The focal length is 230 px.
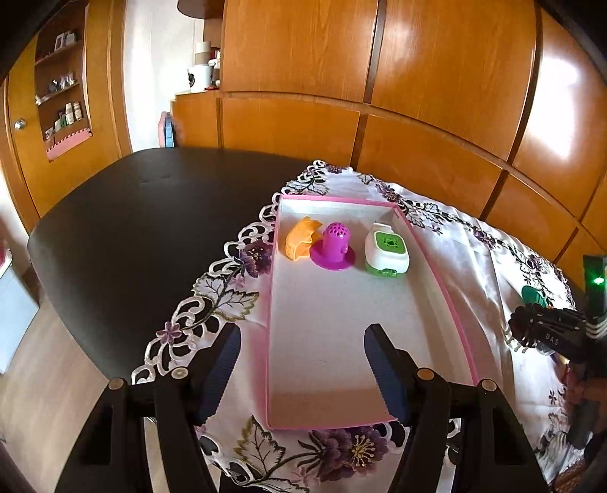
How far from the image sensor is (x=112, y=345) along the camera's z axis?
0.584 feet

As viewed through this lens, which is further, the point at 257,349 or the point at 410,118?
the point at 410,118

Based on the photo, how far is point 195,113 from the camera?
21.75 inches

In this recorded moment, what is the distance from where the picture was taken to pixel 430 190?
1.631ft

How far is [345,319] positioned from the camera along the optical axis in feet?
0.746

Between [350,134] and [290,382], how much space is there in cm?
52.0

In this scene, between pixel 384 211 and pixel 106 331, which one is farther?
pixel 384 211

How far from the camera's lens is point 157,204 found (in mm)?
361

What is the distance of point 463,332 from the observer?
188 millimetres

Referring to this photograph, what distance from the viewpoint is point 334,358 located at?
0.646 feet

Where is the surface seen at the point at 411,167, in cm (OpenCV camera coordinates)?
(26.2, -23.3, 47.9)

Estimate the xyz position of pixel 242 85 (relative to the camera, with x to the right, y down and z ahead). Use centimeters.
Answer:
(-15.1, -45.8, 45.3)

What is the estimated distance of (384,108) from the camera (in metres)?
0.408

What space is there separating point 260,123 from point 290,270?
461mm

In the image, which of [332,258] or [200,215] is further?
[200,215]

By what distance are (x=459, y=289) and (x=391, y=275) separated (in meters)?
0.127

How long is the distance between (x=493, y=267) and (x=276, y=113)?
0.588m

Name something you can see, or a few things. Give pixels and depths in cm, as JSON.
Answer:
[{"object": "dark counter", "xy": [133, 227], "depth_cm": 31.2}, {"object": "white-and-green box", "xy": [385, 252], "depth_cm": 24.1}, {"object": "pink tray", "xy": [414, 291], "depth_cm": 25.9}]
